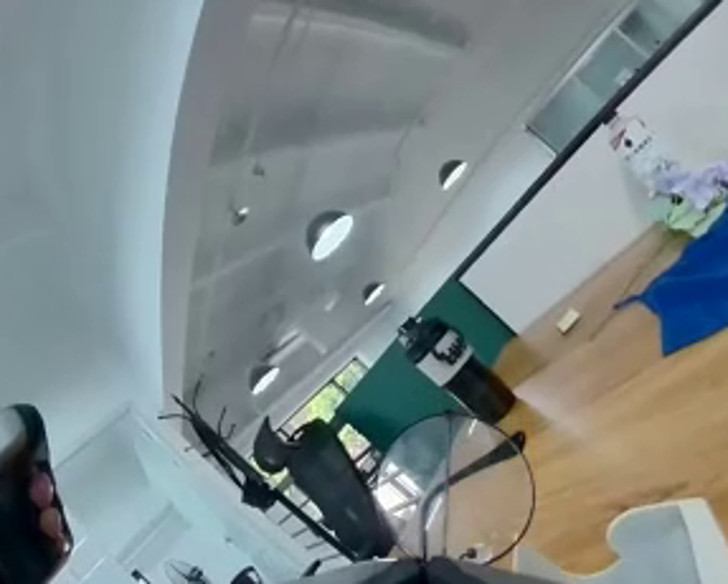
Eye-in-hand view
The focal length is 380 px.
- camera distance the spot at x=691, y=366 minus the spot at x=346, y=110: -3.85 metres.
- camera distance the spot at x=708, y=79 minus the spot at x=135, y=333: -2.00 metres.
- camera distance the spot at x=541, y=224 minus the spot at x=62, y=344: -2.03 metres.
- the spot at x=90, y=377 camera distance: 2.90 metres.
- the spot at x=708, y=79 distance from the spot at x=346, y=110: 4.02 metres.
